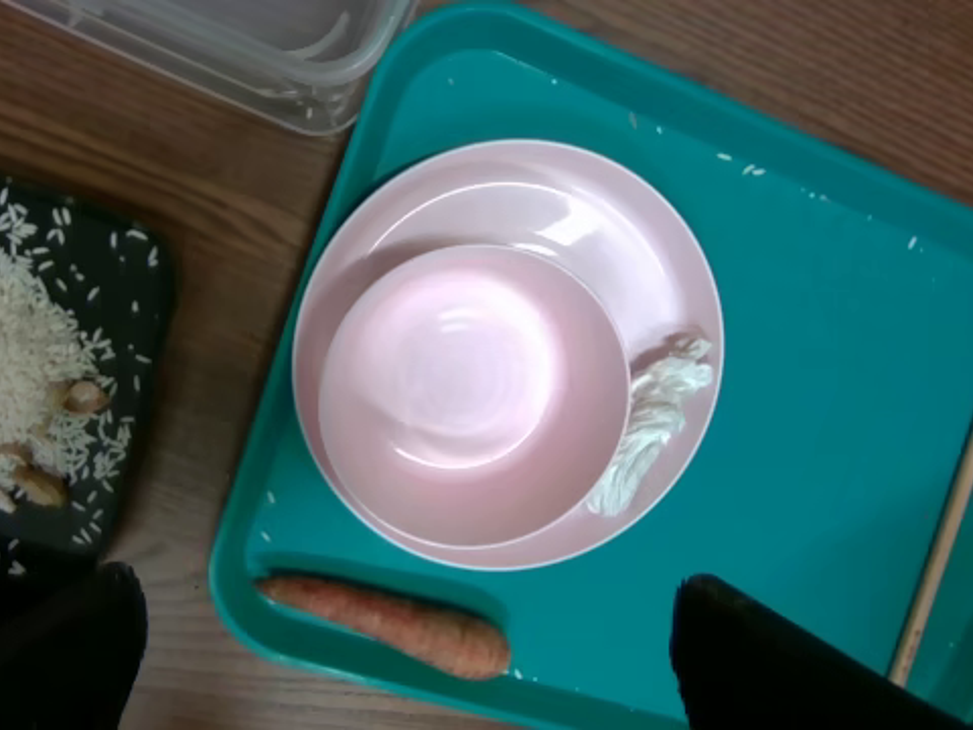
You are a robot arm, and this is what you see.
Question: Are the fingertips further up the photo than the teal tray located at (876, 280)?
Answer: No.

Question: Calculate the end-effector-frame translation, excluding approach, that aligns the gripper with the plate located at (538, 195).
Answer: 2.1in to the right and 0.6in up, then it's aligned.

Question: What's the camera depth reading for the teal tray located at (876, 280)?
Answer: Depth: 12.2in.

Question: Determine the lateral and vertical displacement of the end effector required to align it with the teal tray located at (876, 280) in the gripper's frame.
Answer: The in-plane displacement from the gripper axis to the teal tray located at (876, 280) amounts to 8.7in to the right and 1.1in down.

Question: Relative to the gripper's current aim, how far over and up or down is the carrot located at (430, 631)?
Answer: Adjust 0.4in to the right and 6.7in down.

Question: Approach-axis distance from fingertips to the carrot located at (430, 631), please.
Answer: Roughly 5.8in.

